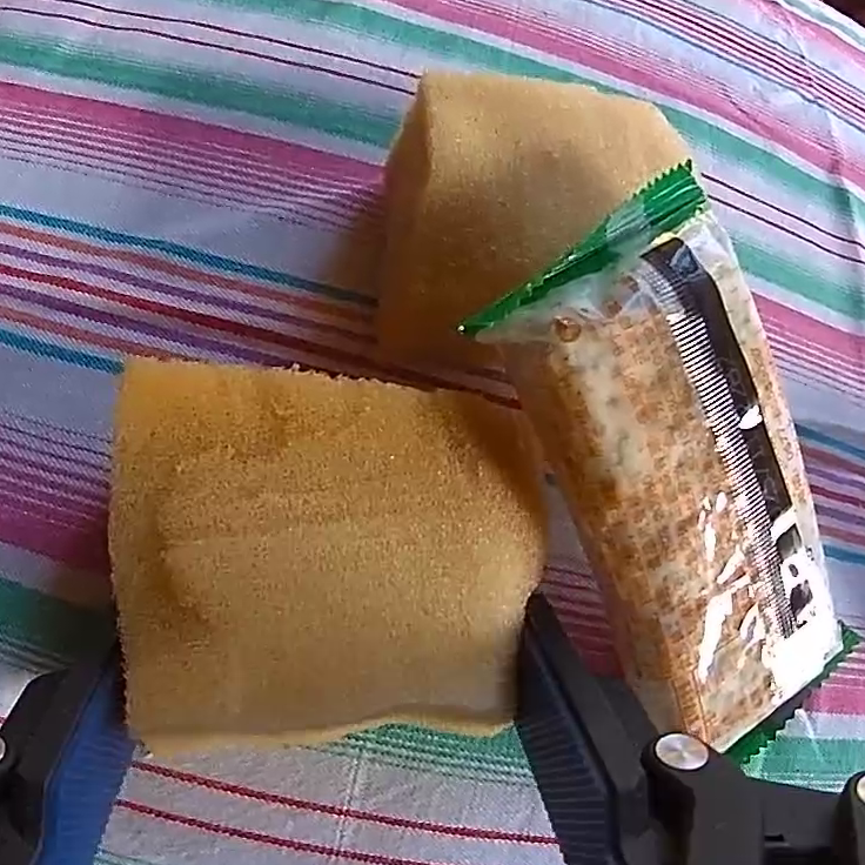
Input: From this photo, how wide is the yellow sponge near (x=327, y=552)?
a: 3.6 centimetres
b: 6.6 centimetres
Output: b: 6.6 centimetres
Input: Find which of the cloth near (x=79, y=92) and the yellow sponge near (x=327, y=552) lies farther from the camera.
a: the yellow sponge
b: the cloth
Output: b: the cloth
